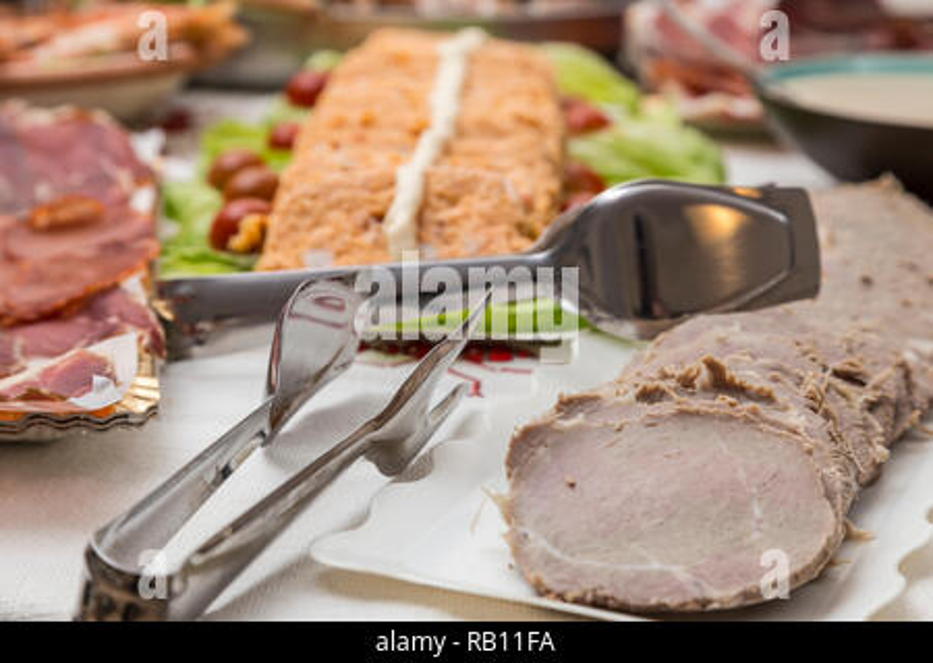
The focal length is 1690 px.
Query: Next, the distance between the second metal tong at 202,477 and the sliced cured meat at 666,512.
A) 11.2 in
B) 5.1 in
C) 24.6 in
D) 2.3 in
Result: B
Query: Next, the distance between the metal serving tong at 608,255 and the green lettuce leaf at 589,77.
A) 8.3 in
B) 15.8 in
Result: B
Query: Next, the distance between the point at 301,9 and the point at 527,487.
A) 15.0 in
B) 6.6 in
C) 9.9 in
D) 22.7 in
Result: D
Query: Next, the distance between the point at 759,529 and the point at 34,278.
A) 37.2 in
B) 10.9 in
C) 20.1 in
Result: B
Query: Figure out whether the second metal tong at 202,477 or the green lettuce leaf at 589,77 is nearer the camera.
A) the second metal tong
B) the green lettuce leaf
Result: A
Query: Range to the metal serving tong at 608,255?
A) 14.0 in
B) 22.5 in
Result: B
